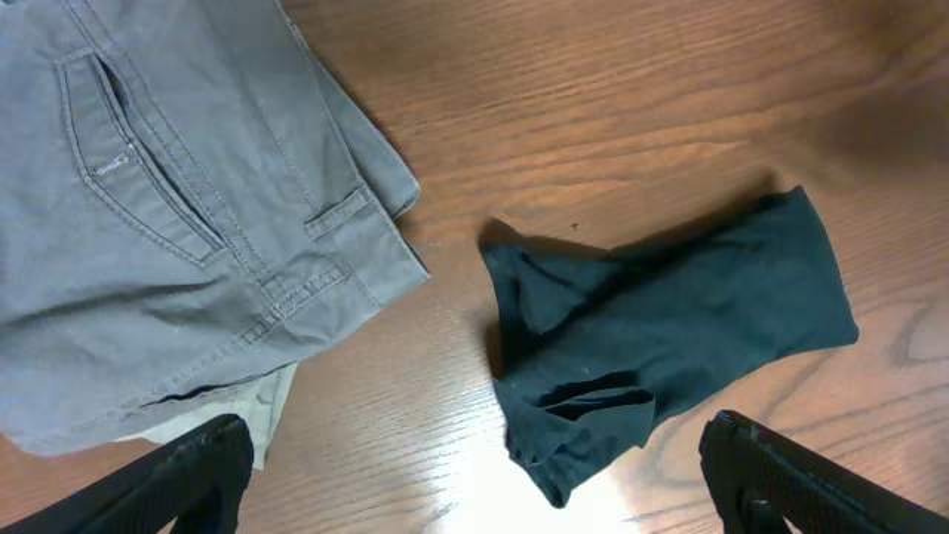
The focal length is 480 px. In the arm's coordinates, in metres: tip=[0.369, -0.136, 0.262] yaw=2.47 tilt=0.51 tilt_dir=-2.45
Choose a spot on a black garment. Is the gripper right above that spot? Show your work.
Black garment: at (647, 325)
Where the gripper would land: (434, 325)
Offset right in the picture ≈ 0.143 m
Offset up in the picture ≈ 0.005 m
Picture right, in the arm's axes = (cos(yaw), sin(yaw)) = (cos(2.47), sin(2.47)) = (-0.783, 0.622)
Picture up, in the arm's axes = (-sin(yaw), cos(yaw)) = (-0.622, -0.783)
Move = offset right × picture right + offset up × picture up = 0.143 × (-0.783, 0.622) + 0.005 × (-0.622, -0.783) = (-0.115, 0.085) m
Target = tip + move = (0.369, -0.136) + (-0.115, 0.085) = (0.254, -0.051) m
Length of the move = √((-0.115)² + 0.085²) = 0.143 m
Lined up (within 0.02 m)? 0.143 ≥ 0.02, so no
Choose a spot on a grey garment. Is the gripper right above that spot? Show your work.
Grey garment: at (205, 252)
Where the gripper would land: (434, 325)
Offset right in the picture ≈ -0.131 m
Offset up in the picture ≈ 0.047 m
Picture right, in the arm's axes = (cos(yaw), sin(yaw)) = (cos(2.47), sin(2.47)) = (-0.783, 0.622)
Picture up, in the arm's axes = (-sin(yaw), cos(yaw)) = (-0.622, -0.783)
Move = offset right × picture right + offset up × picture up = -0.131 × (-0.783, 0.622) + 0.047 × (-0.622, -0.783) = (0.073, -0.118) m
Target = tip + move = (0.369, -0.136) + (0.073, -0.118) = (0.442, -0.254) m
Length of the move = √(0.073² + (-0.118)²) = 0.139 m
Lined up (within 0.02 m)? 0.139 ≥ 0.02, so no
